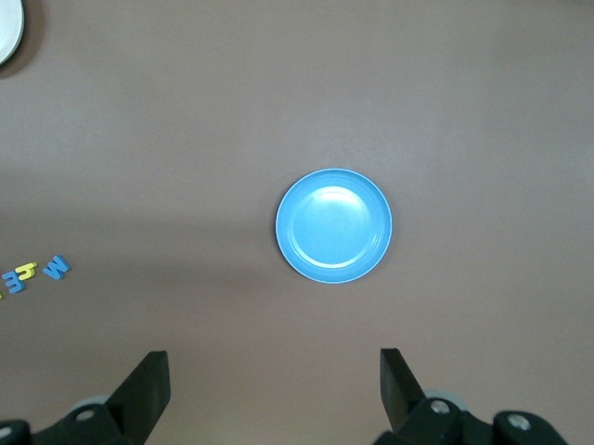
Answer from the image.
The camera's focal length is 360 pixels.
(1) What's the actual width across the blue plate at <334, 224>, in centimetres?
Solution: I'd estimate 20.0 cm.
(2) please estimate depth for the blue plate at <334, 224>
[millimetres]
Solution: Approximately 627 mm.
